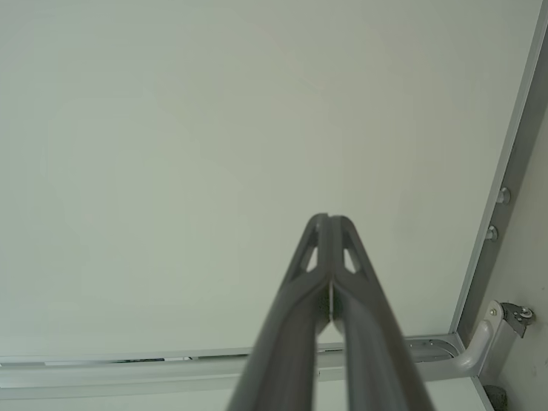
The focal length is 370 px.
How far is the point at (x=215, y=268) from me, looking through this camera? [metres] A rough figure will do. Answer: 0.78
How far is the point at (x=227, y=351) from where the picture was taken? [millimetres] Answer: 908
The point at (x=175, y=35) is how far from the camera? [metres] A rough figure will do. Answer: 0.56
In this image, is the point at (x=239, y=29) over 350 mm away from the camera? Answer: Yes
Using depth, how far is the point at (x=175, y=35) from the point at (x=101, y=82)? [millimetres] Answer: 142
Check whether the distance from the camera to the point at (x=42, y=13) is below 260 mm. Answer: No
